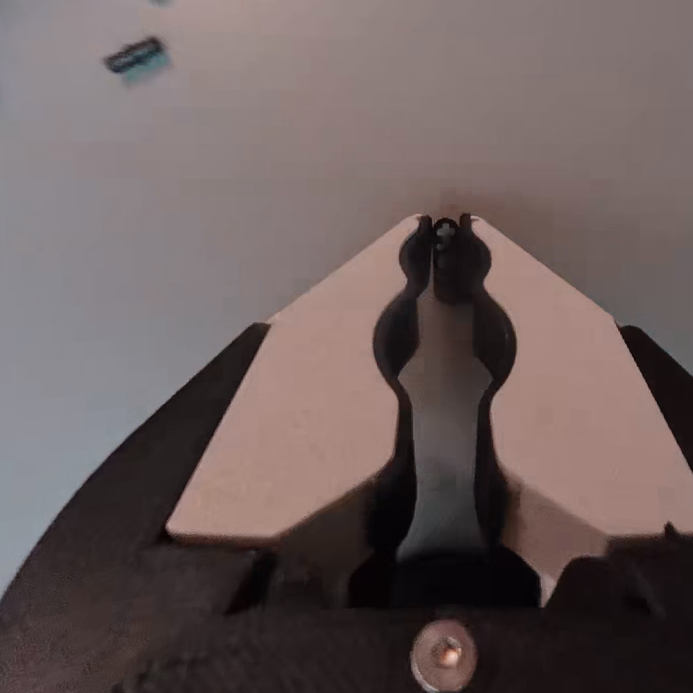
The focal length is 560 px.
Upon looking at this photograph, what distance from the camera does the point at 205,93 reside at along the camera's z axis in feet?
0.545

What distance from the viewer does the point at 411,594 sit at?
15.8 cm

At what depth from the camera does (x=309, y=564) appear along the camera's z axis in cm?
7.0

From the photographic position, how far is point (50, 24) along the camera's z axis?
0.576 feet

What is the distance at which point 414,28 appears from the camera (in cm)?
14.9

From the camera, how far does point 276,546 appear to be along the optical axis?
6.9 cm

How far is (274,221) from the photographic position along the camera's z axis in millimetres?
165
